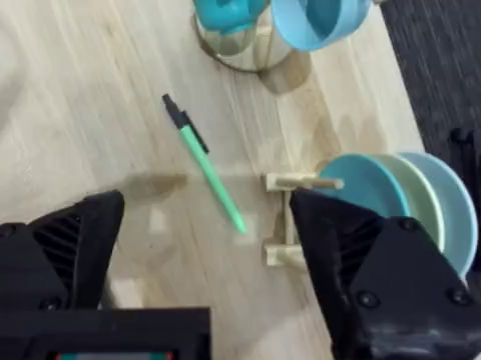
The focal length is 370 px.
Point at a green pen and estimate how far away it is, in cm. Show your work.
Pixel: (192, 139)
Opposite edges: (165, 94), (247, 232)
Span in pixels = √((247 - 165)² + (232 - 94)²) = 161 px
True span ≈ 14.5 cm
Distance = focal length · true span / span in pixels = 370 · 14.5 / 161 = 33.3 cm
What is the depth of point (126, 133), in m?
0.33
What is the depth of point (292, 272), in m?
0.35
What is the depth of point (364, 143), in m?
0.36
